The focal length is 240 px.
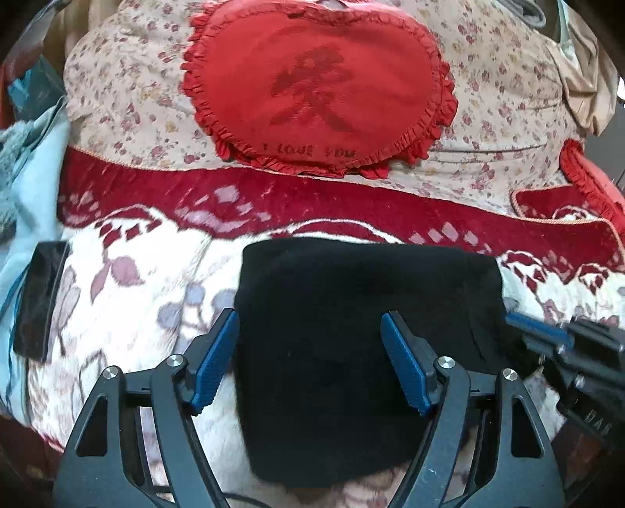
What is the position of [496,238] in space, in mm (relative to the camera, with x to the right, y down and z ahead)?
(261, -24, 262)

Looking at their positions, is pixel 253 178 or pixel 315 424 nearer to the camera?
pixel 315 424

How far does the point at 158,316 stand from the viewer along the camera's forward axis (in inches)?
6.41

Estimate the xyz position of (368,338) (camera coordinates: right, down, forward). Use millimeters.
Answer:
(33, 47, 129)

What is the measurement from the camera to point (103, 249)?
202 millimetres

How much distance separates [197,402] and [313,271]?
0.333 feet

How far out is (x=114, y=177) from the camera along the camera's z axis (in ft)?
0.91

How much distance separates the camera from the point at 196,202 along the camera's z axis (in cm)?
24.2

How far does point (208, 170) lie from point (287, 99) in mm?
145

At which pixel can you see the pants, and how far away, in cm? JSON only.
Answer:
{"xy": [352, 351], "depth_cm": 12.6}

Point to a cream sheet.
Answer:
(129, 98)

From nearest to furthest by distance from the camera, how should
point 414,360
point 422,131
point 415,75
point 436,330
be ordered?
point 414,360 → point 436,330 → point 415,75 → point 422,131

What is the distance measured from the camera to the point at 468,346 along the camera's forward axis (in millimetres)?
127

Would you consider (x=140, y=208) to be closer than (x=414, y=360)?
No

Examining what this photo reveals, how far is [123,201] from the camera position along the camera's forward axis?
0.26 meters

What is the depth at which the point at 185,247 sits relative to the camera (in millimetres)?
201

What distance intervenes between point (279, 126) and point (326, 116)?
0.07 metres

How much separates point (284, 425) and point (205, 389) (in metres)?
0.07

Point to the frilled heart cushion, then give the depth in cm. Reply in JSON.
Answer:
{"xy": [316, 93], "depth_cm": 26.1}

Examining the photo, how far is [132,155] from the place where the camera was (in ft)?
1.14
